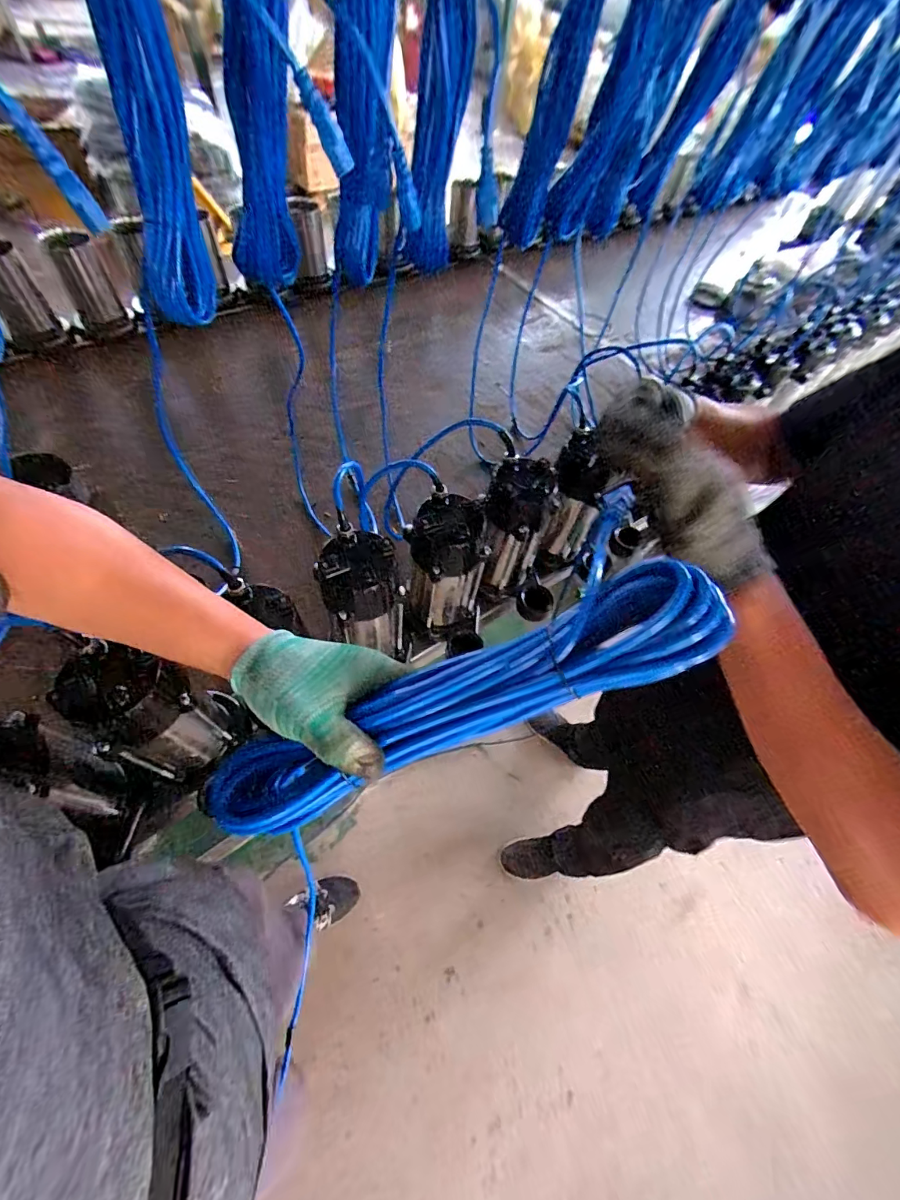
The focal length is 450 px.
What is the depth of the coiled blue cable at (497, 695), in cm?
29.2
